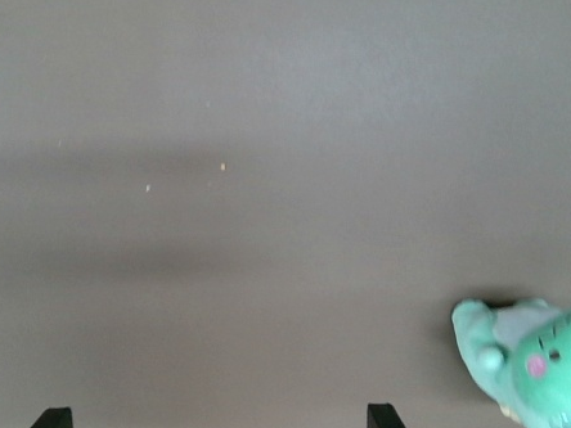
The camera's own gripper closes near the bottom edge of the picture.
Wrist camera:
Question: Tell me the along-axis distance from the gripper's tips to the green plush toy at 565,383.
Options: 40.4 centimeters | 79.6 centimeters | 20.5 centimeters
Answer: 20.5 centimeters

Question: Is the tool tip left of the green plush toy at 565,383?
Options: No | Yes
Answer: Yes

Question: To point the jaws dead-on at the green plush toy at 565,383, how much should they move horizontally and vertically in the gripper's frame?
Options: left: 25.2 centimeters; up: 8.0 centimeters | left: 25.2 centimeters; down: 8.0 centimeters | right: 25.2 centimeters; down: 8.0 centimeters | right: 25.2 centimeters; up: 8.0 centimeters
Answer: right: 25.2 centimeters; down: 8.0 centimeters

